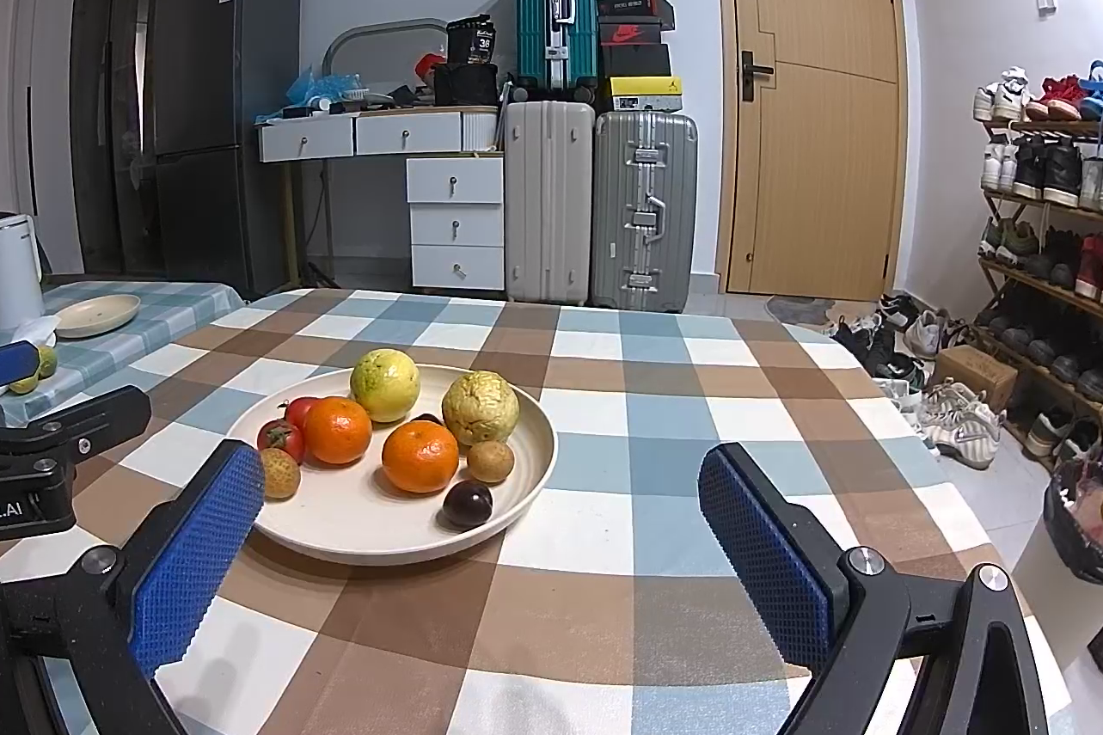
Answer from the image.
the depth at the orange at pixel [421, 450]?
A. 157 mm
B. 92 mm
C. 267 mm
C.
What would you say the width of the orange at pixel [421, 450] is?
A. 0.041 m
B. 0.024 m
A.
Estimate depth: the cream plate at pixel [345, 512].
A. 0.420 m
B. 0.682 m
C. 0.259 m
C.
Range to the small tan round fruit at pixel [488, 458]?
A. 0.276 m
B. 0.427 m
A.
